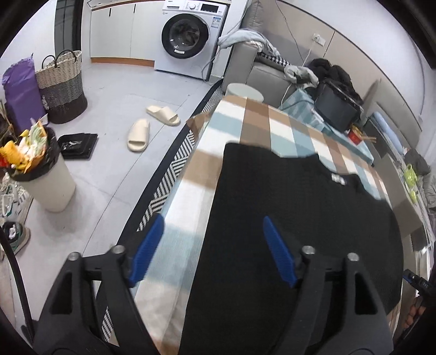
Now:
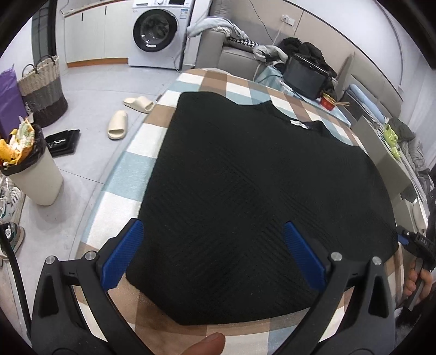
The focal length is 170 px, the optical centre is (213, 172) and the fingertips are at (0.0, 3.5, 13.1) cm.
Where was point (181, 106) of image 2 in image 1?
[228, 161]
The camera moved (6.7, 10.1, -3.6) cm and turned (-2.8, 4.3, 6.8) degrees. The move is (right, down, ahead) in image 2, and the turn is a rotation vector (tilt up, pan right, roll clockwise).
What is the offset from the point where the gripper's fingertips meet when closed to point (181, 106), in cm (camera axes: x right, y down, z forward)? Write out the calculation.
In image 1: (228, 161)
Lens distortion: too large to triangulate
Estimated depth ≈ 29.4 cm
Right of the camera ≈ -6.0 cm
Down from the camera ≈ -12.4 cm
From the fingertips = (right, down, depth) - fingertips = (-6.0, -12.4, 29.4) - (0.0, 3.5, 13.1) = (-6.0, -15.9, 16.3) cm
Between the fingers? no
